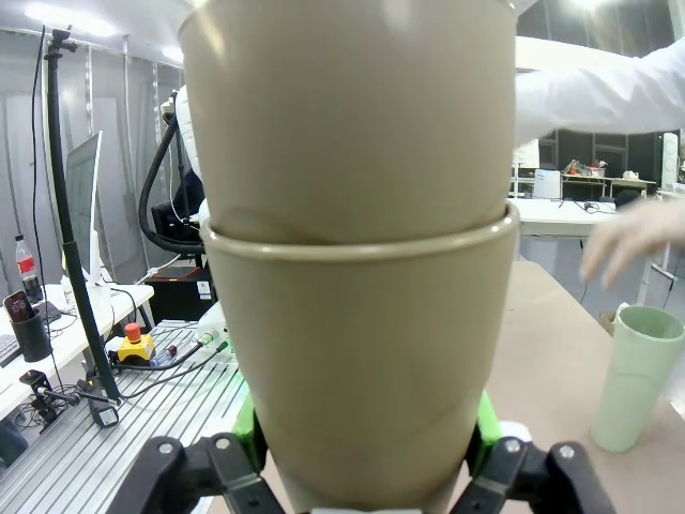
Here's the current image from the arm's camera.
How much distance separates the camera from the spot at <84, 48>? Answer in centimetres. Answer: 243.1 cm
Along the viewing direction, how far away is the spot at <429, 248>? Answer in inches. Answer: 2.5 in
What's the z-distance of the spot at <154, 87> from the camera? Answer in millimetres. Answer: 3661 mm
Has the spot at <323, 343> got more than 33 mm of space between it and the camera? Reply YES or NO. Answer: YES
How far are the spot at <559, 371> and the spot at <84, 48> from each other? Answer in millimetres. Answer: 3892 mm
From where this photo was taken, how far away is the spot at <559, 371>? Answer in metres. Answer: 0.517 m
